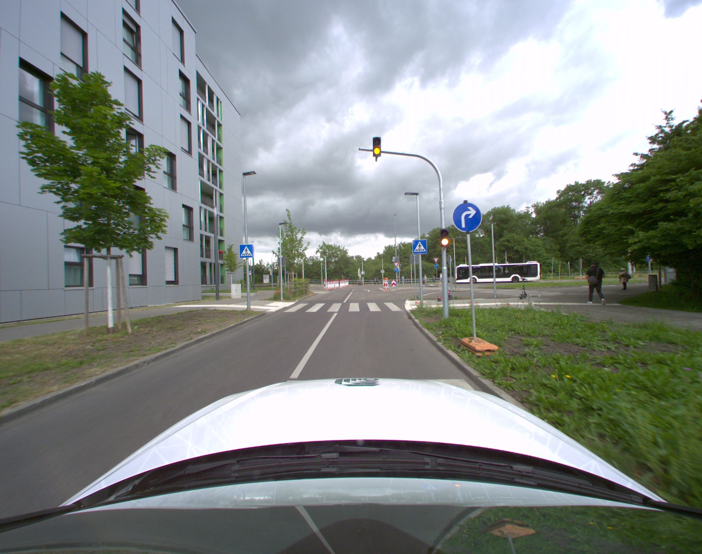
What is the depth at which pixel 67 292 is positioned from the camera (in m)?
10.4

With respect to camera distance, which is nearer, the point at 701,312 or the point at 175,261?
the point at 701,312

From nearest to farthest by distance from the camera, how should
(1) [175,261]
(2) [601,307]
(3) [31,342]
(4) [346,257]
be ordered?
(3) [31,342] → (2) [601,307] → (1) [175,261] → (4) [346,257]

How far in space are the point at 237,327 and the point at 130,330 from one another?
2.64 metres

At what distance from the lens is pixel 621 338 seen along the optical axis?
5.06 metres

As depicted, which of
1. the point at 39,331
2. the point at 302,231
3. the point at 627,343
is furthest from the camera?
the point at 302,231

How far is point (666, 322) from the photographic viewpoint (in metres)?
5.66

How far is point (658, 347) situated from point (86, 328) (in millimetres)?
12762

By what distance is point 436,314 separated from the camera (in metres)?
10.2

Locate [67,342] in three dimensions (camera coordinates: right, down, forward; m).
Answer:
(-6.05, 1.39, 5.81)

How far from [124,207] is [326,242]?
6473 cm

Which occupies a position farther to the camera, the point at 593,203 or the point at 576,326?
the point at 593,203

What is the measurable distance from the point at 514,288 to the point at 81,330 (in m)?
30.1

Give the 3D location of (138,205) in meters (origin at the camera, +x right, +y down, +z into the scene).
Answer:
(-5.59, -1.86, 7.11)

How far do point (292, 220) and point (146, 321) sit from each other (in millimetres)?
15691

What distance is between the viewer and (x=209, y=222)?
32917mm

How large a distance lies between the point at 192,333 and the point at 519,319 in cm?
839

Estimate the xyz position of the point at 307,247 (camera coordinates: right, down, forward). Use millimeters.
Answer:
(-3776, -2550, 23479)

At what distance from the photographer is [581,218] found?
43.2ft

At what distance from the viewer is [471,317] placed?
7819 millimetres

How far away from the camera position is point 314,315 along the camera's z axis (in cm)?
1137

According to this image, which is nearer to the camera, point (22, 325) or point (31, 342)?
point (31, 342)

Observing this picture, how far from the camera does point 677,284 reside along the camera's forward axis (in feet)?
44.1
